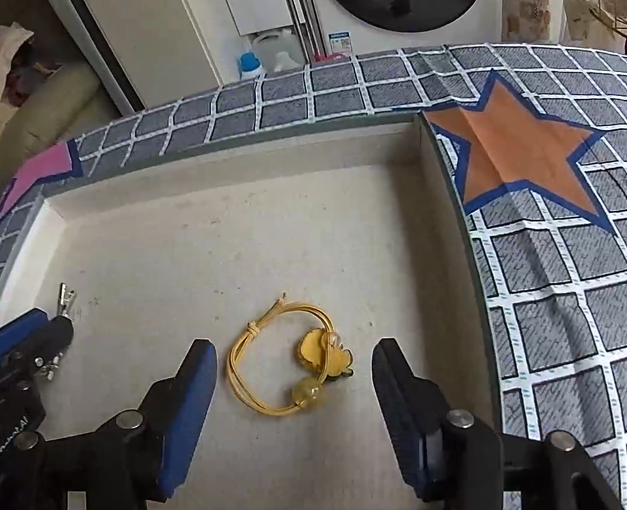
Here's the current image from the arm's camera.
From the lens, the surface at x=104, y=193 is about 0.236 m away.
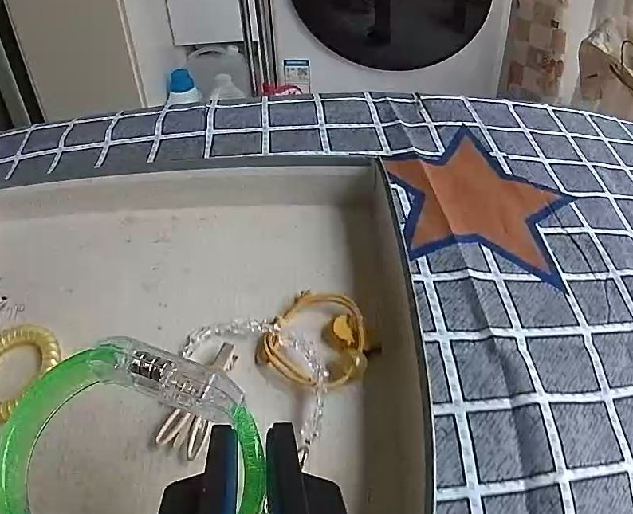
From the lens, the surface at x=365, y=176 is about 0.284 m away.
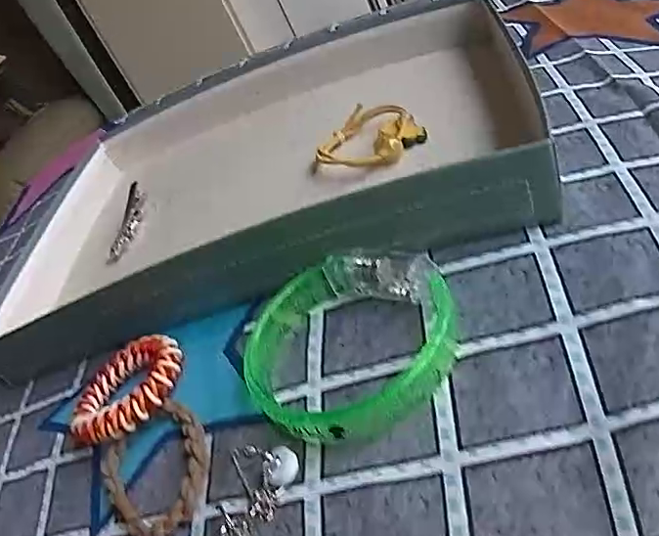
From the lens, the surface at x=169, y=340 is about 0.237 m away.
